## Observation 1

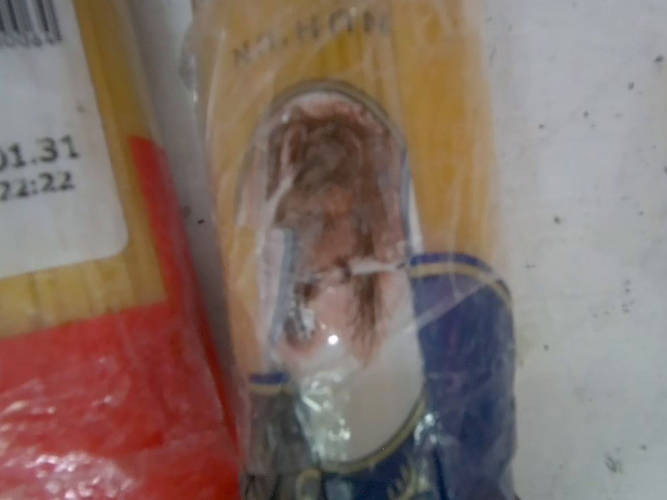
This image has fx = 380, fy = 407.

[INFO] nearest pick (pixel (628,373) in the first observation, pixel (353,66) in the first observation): pixel (353,66) in the first observation
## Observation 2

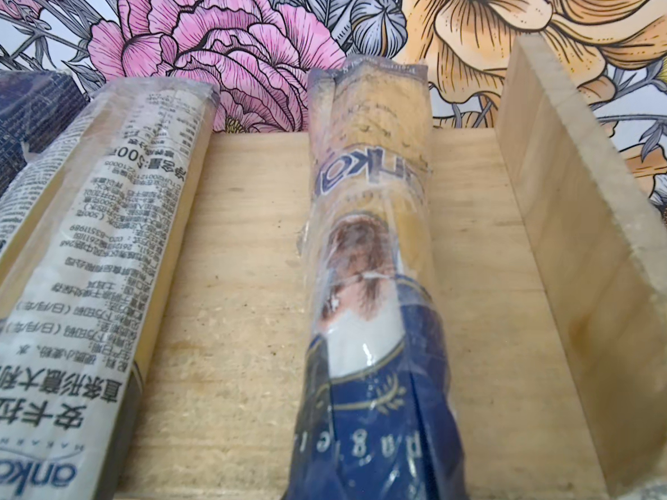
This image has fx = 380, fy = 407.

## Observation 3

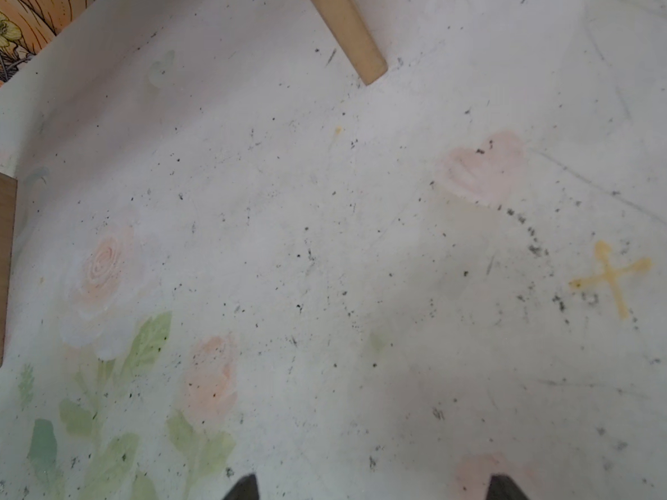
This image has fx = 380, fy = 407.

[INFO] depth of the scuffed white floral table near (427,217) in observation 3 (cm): 17.1
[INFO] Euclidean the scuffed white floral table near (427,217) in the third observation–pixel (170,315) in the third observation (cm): 17.1
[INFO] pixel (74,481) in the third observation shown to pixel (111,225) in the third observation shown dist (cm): 16.9
